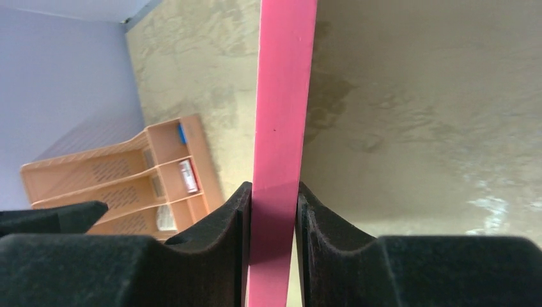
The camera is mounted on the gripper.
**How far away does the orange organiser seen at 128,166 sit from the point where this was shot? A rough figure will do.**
~76 cm.

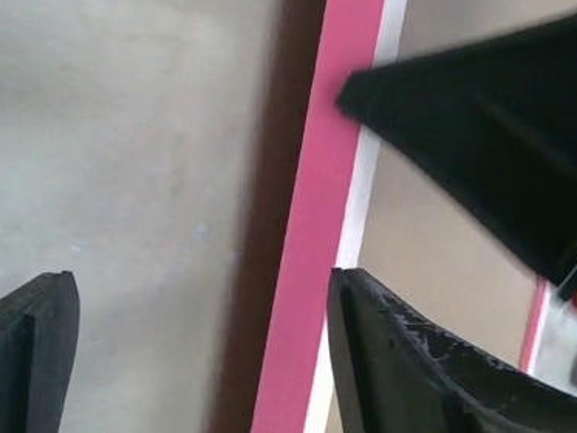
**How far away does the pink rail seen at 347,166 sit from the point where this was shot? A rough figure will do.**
~20 cm.

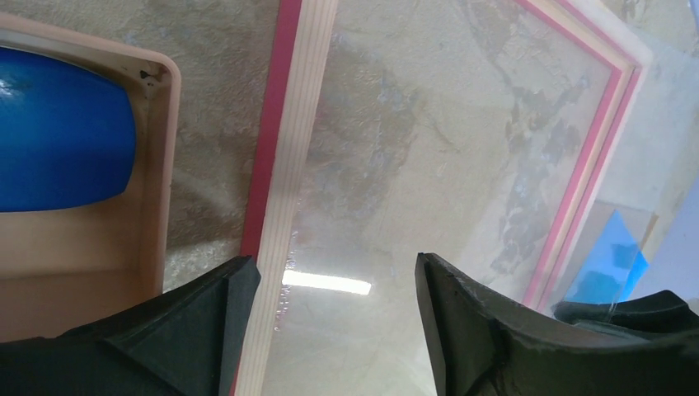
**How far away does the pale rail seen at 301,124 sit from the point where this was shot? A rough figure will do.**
~16 cm.

